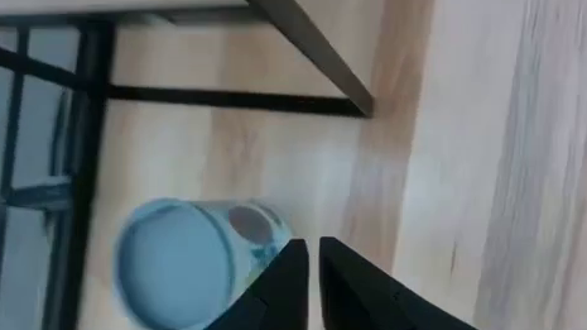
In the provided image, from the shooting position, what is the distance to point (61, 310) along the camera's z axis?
30.3cm

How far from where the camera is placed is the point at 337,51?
0.24 metres

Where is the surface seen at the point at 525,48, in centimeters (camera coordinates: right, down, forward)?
(11.5, -5.8, 21.2)

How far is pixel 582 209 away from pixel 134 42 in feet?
0.97

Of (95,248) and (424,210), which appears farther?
(95,248)

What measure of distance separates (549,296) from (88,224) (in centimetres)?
30.0

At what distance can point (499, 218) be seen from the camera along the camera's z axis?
209 mm

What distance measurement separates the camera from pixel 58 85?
0.32 m

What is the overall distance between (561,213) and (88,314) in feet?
1.03

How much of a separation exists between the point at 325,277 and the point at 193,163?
20.0 centimetres

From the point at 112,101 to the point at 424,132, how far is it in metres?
0.22

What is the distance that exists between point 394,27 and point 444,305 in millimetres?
153

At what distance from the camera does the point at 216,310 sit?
172 mm

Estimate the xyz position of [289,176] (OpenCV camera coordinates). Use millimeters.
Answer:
(-3, 7, 250)

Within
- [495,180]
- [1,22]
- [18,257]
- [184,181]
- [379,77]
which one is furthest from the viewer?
[18,257]

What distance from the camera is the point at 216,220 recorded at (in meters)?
0.18

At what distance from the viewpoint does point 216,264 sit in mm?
172

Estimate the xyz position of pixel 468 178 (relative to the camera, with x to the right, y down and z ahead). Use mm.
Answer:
(90, 7, 215)

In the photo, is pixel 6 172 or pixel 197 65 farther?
pixel 6 172

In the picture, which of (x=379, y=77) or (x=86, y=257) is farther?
(x=86, y=257)

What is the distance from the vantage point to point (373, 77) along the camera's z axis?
0.778 feet

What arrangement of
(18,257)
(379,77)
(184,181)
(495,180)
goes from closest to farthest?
1. (495,180)
2. (379,77)
3. (184,181)
4. (18,257)

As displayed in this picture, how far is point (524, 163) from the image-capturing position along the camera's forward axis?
0.21 metres
